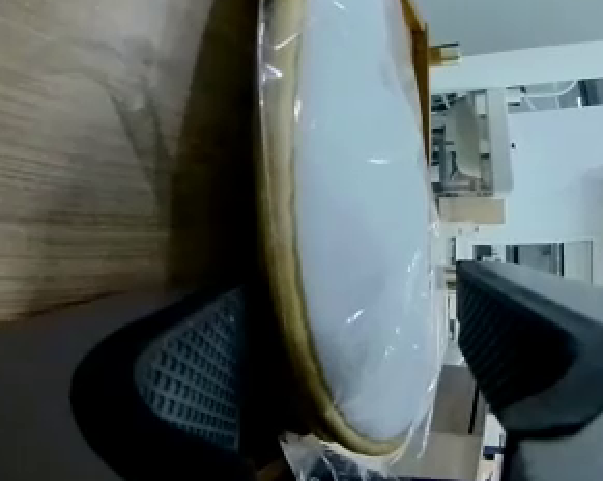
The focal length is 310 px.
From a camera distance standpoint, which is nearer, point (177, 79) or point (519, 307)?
point (519, 307)

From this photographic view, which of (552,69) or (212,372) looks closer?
(212,372)

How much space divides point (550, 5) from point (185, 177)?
70.7 cm

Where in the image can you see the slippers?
(353,162)

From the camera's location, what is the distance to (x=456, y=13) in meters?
0.469

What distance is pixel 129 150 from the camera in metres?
0.076

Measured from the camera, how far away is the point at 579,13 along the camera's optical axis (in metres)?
0.334

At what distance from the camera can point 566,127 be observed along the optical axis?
335.2cm

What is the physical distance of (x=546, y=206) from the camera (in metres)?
3.826

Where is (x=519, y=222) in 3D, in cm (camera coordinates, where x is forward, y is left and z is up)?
(411.8, -322.9, 5.9)

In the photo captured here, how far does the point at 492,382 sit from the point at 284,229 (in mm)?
69

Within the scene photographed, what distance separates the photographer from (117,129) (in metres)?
0.072

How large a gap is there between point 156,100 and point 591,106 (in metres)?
5.409

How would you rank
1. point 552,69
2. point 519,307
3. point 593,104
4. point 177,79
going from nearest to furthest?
point 519,307, point 177,79, point 552,69, point 593,104

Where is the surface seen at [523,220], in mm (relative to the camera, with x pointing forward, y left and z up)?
(4072, -3278, 83)

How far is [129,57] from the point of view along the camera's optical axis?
0.068m

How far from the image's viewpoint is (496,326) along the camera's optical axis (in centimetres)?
7.1

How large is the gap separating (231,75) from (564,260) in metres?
5.666
